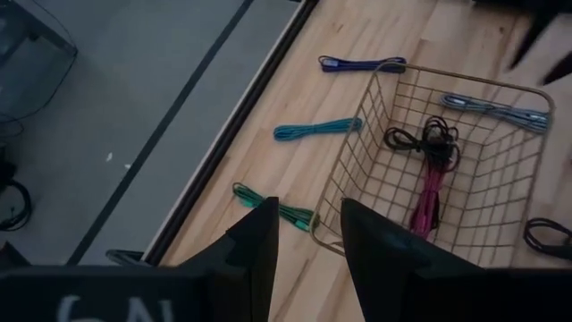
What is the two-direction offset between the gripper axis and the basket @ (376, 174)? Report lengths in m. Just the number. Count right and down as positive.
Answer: (+0.141, +0.132)
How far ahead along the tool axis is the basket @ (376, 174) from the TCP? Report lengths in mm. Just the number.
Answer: 364
